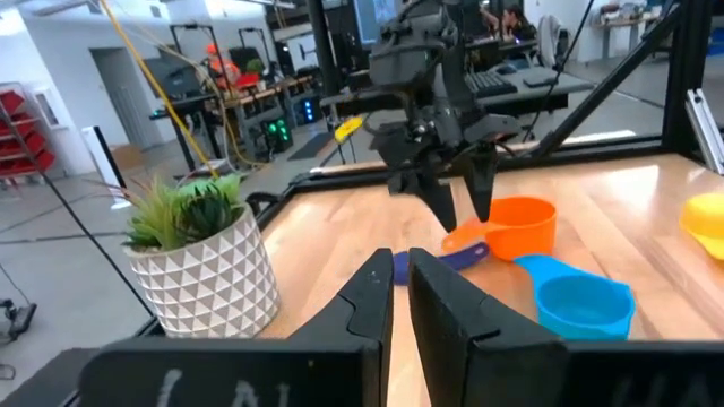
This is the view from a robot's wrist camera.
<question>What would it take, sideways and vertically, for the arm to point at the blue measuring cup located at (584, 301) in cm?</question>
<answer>right by 18.5 centimetres / down by 13.4 centimetres</answer>
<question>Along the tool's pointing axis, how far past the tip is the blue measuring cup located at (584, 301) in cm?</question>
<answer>18.0 centimetres</answer>
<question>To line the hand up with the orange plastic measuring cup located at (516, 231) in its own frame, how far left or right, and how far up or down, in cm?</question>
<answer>right by 15.5 centimetres / down by 10.6 centimetres</answer>
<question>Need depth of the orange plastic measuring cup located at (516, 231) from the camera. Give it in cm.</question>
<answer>40.0 centimetres</answer>
